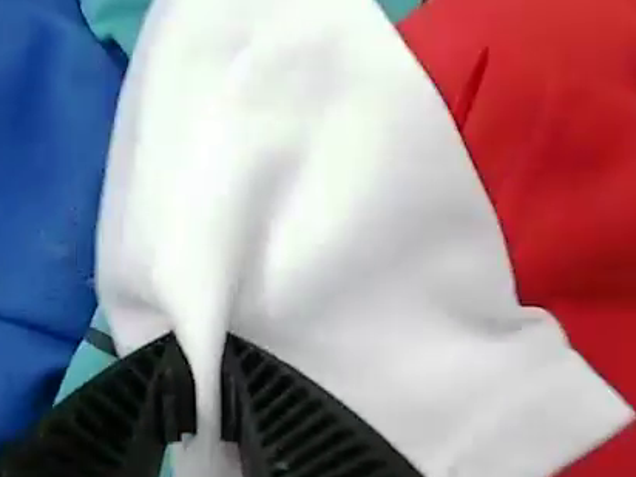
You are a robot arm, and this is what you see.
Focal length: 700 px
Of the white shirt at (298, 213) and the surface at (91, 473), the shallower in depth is the surface at (91, 473).
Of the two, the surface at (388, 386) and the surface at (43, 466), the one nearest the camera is the surface at (43, 466).
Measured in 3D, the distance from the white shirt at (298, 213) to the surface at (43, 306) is 10.0 cm.
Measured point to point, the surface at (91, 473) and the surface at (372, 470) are 3.7 cm apart.
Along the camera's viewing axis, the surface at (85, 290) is 20.3 cm out.
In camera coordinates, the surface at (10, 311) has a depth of 19.7 cm.
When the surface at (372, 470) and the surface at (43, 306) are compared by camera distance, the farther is the surface at (43, 306).
